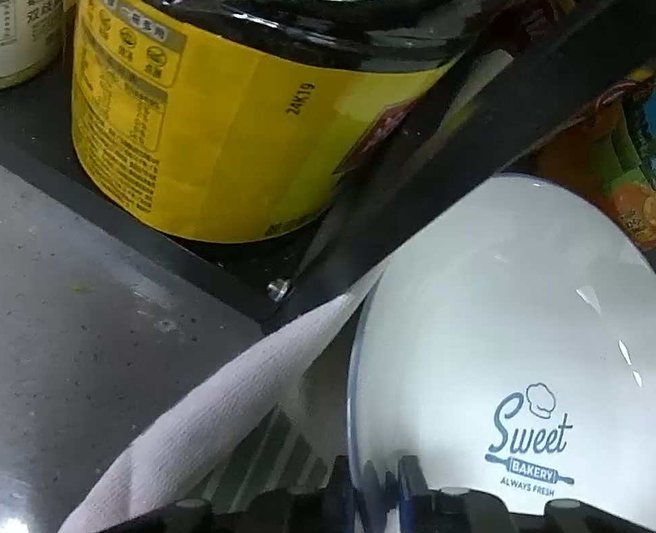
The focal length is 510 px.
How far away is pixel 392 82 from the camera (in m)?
0.095

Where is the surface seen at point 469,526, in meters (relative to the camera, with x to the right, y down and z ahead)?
(0.026, 0.049, 0.084)

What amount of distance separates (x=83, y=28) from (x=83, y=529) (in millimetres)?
116

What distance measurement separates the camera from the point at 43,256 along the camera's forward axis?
0.478ft

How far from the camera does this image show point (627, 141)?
19.4 centimetres

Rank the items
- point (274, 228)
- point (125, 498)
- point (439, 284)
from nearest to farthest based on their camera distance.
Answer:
point (125, 498), point (274, 228), point (439, 284)

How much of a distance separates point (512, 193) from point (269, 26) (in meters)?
0.141

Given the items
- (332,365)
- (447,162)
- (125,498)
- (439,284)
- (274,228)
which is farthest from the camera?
(439,284)

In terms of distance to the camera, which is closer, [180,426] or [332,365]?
[180,426]

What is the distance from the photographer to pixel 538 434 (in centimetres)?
19.0

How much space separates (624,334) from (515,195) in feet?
0.311

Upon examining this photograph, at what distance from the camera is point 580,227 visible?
202mm

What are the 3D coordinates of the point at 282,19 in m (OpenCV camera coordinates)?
(-0.008, -0.042, 0.079)

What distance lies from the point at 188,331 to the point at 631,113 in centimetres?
20.3

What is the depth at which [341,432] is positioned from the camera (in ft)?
0.524

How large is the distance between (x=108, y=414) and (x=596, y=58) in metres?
0.147

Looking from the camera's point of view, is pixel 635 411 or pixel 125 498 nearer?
pixel 125 498

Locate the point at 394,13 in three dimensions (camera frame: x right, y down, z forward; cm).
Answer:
(1.0, -4.5, 8.1)

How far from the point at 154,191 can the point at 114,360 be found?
0.184 ft

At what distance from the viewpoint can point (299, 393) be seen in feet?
0.520

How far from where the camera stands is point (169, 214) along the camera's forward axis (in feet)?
0.421

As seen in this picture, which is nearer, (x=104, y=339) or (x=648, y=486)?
(x=104, y=339)

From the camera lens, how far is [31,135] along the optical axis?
0.456 feet
